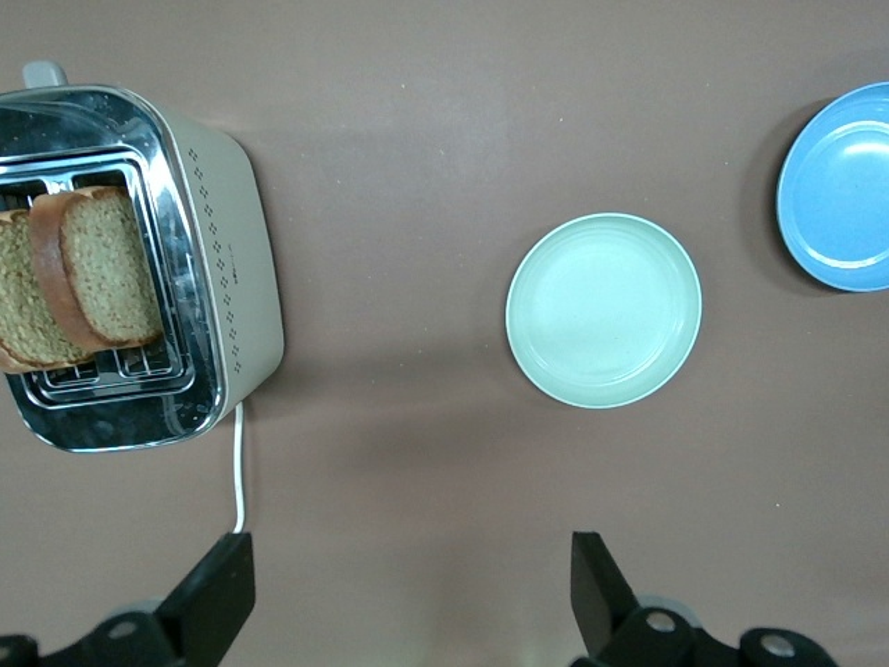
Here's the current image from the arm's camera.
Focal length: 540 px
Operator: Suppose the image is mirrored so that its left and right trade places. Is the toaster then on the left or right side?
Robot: Right.
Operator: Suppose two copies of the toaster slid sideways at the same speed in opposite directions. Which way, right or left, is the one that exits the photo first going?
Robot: Left.
